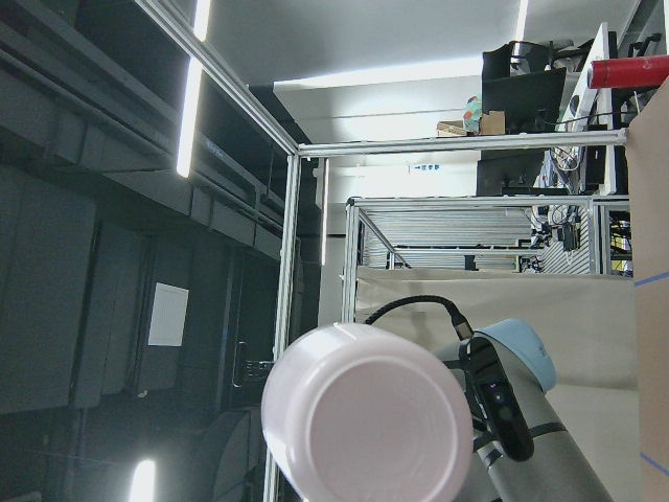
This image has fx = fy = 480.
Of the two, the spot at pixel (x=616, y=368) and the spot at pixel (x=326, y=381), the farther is the spot at pixel (x=616, y=368).
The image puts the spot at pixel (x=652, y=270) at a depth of 3.5 feet.
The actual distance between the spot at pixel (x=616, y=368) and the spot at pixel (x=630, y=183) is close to 2.5 feet.
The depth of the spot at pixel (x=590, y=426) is 5.3 feet.
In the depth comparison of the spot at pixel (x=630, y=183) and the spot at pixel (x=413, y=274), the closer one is the spot at pixel (x=630, y=183).
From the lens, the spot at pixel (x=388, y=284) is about 6.3 feet away.
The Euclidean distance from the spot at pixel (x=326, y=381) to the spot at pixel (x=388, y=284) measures 5.5 feet.
